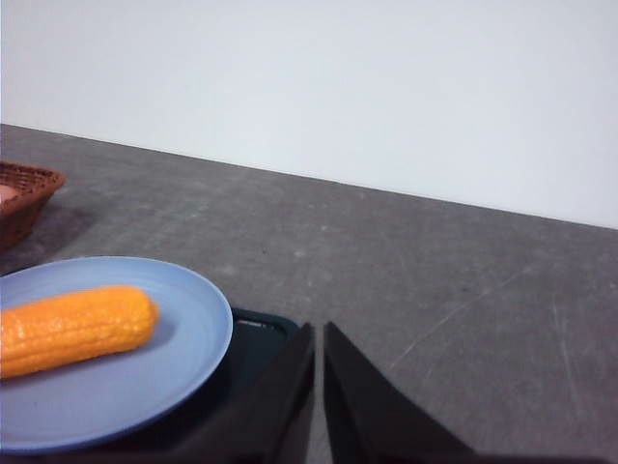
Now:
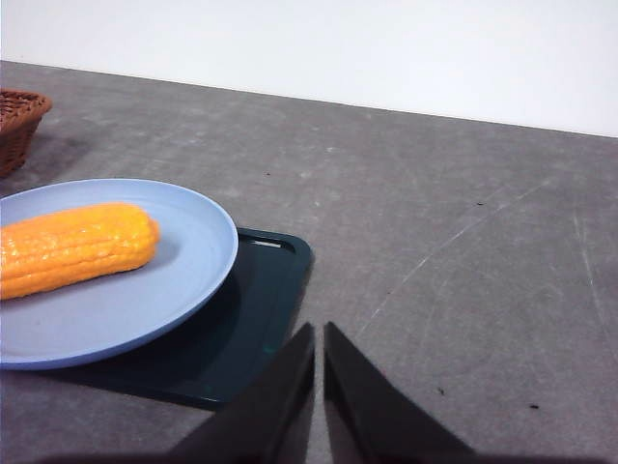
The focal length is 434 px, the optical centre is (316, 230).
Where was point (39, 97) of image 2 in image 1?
[53, 173]
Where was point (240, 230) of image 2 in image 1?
[235, 311]
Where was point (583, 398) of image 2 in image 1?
out of view
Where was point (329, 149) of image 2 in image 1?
[323, 228]
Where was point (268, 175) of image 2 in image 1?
[264, 253]
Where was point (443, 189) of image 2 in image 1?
[430, 273]
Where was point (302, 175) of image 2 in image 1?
[297, 254]
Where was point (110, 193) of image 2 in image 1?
[113, 270]
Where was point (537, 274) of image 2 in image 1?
[518, 364]
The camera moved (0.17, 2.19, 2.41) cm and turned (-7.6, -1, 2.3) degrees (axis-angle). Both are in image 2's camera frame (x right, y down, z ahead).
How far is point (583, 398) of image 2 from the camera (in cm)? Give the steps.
In image 1: out of view, so can't triangulate
Estimated depth ≈ 25.8 cm
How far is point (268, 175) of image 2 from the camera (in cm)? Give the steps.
In image 1: (264, 253)
Lens distortion: small
Corrected for the turn = (264, 253) rotated by (7.6, 1, -2.3) degrees = (271, 197)
Parallax in y = 197 − 175 = 22 px
Pixels from centre = 197 − 230 = -33 px
Depth = (focal length × move down − pixels from centre × move ahead) ÷ parallax = (434 × 2.19 − (-33) × 2.41) ÷ 22 = (950.46 − (-79.53)) ÷ 22 = 1029.99 ÷ 22 = 46.8 cm
